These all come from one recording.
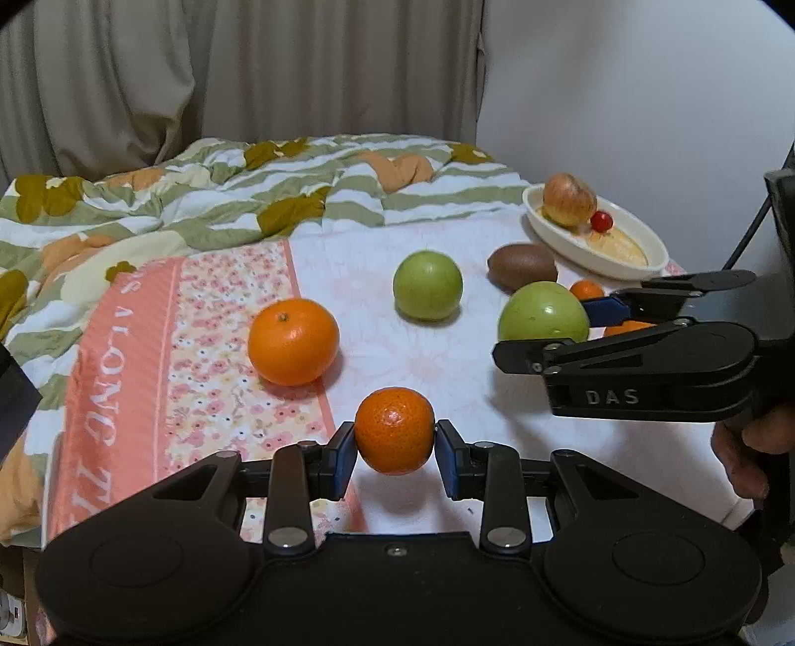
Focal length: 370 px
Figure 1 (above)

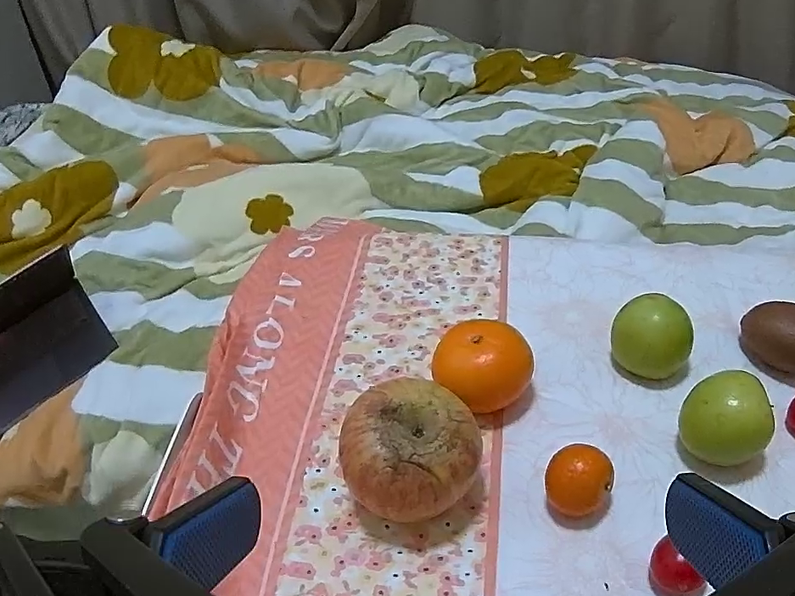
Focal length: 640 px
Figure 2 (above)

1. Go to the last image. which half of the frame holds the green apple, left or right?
right
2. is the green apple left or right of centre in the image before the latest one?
right
